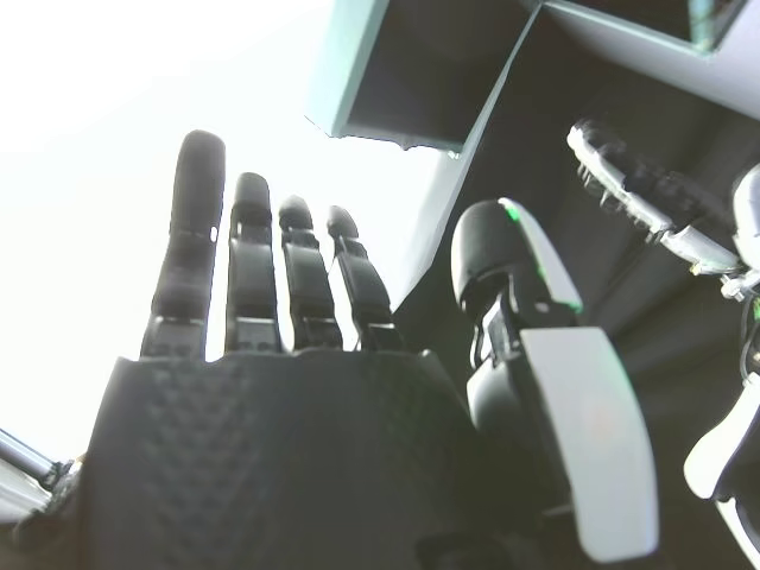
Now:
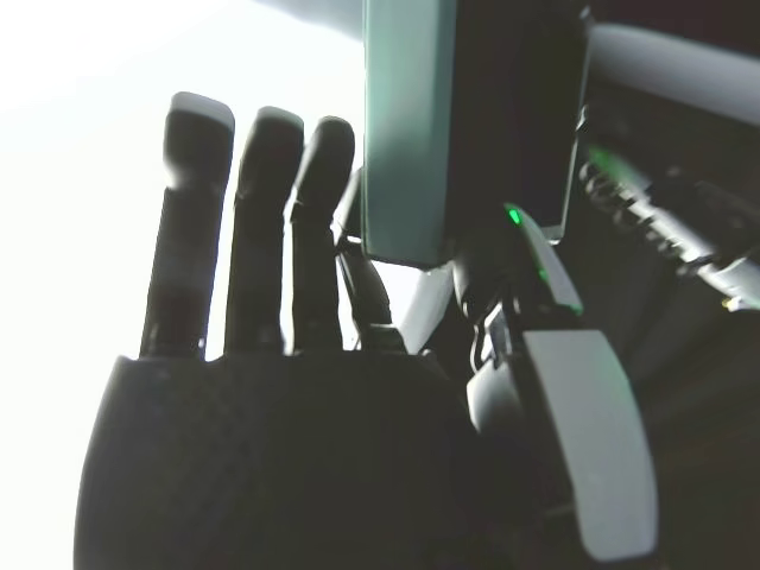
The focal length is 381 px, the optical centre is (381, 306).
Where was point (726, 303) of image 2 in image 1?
[692, 269]
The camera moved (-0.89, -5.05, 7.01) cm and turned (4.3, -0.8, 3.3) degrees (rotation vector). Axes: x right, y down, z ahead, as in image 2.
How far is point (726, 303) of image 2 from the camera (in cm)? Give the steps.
Same point in image 1: (692, 269)
Lens distortion: too large to triangulate
Depth ≈ 65.0 cm
